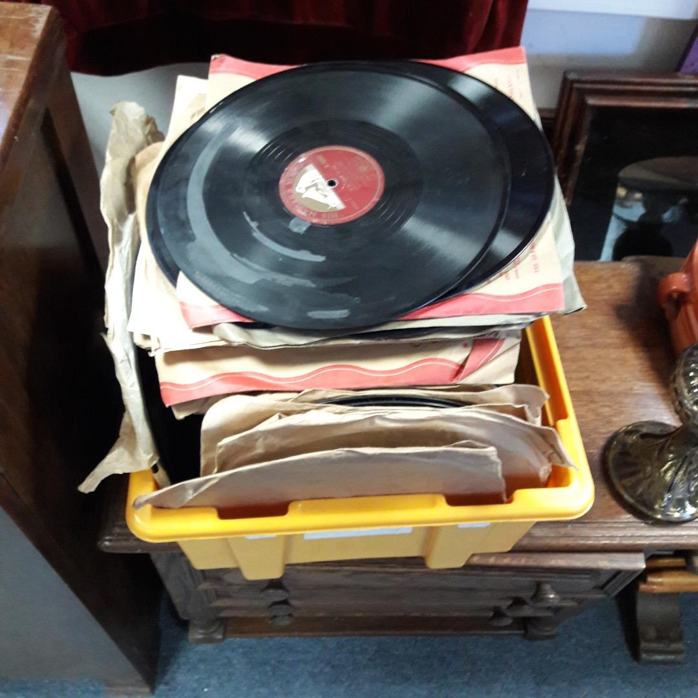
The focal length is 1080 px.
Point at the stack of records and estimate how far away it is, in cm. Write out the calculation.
Position in the image: (341, 234)
Edge pixels: (107, 276), (561, 206)
Size in the image = sqrt((561 - 107)^2 + (276 - 206)^2) = 459 px
Real size: about 32.6 cm
Depth = focal length * real size / size in the image = 1080 * 32.6 / 459 = 76.7 cm
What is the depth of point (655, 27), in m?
1.061
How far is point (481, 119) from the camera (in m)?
0.798
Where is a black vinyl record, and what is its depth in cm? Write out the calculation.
Position in the image: (331, 197)
Edge pixels: (150, 222), (507, 172)
Size in the image = sqrt((507 - 150)^2 + (222 - 172)^2) = 360 px
Real size: about 26.0 cm
Depth = focal length * real size / size in the image = 1080 * 26.0 / 360 = 78.0 cm
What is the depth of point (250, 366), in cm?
75.9
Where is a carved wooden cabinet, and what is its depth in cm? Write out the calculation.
Position in the image: (395, 596)
Edge pixels: (176, 603), (644, 565)
Size in the image = sqrt((644 - 176)^2 + (603 - 565)^2) = 470 px
Real size: about 45.8 cm
Depth = focal length * real size / size in the image = 1080 * 45.8 / 470 = 105.2 cm
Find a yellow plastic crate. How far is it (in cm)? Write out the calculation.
Position in the image: (384, 513)
Edge pixels: (140, 538), (583, 457)
Size in the image = sqrt((583 - 140)^2 + (538 - 457)^2) = 450 px
Real size: about 34.2 cm
Depth = focal length * real size / size in the image = 1080 * 34.2 / 450 = 82.1 cm
